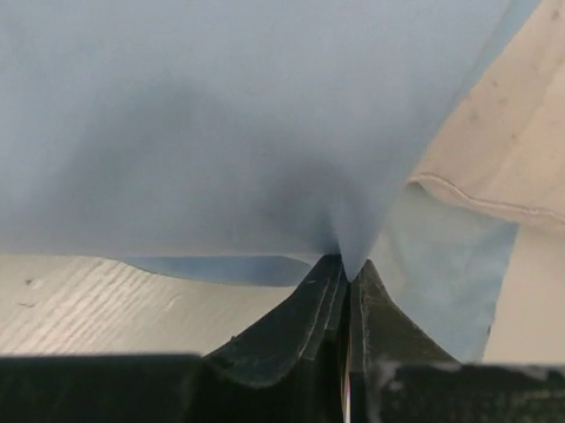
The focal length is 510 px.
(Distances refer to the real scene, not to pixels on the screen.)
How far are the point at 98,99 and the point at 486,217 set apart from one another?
22.6 cm

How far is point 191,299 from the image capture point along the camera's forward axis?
0.280 metres

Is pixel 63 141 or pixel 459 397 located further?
pixel 63 141

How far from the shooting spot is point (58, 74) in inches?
10.42

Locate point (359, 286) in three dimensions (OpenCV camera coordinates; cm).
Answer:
(1.7, 1.7, 11.3)

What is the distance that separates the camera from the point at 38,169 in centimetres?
26.5

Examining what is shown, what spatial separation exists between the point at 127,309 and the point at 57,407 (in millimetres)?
252

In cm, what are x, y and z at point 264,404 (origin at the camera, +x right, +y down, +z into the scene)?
(-0.1, 1.7, 4.5)

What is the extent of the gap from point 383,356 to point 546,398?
0.048 metres

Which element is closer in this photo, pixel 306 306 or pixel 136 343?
pixel 306 306

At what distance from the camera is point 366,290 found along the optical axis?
0.110 metres

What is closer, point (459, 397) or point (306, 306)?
point (459, 397)

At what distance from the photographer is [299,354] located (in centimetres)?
7.9

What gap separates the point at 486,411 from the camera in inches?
1.17

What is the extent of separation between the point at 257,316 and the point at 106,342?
0.075 m

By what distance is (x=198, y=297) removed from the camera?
0.280m

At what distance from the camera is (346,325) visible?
0.350 ft

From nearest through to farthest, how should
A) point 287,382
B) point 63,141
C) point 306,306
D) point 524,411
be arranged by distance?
point 524,411 → point 287,382 → point 306,306 → point 63,141

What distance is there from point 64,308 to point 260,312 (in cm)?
9.5

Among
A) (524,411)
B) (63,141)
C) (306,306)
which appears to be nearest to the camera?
(524,411)

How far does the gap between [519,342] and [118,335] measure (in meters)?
0.232

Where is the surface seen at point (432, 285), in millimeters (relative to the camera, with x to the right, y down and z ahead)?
(90, 45, 296)

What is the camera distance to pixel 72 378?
0.117ft
